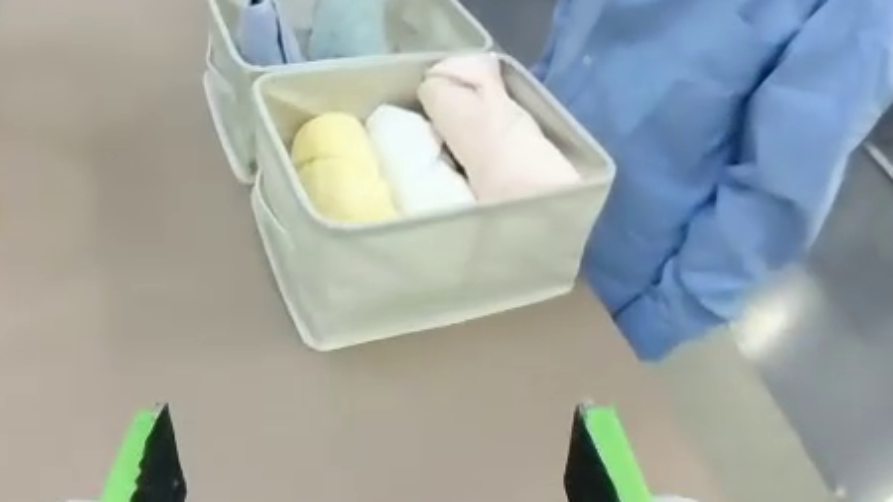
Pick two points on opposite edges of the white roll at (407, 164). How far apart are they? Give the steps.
Actual span: about 6.0 cm
Opposite edges: (385, 176), (440, 148)
Span in pixels = sqrt((440 - 385)^2 + (176 - 148)^2) = 62 px
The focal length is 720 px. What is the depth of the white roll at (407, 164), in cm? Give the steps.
Depth = focal length * actual span / span in pixels = 720 * 6.0 / 62 = 69.7 cm
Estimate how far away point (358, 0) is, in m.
0.799
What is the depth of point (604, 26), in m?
0.756
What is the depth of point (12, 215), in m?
0.682
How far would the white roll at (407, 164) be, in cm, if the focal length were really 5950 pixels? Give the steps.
Depth = focal length * actual span / span in pixels = 5950 * 6.0 / 62 = 575.8 cm
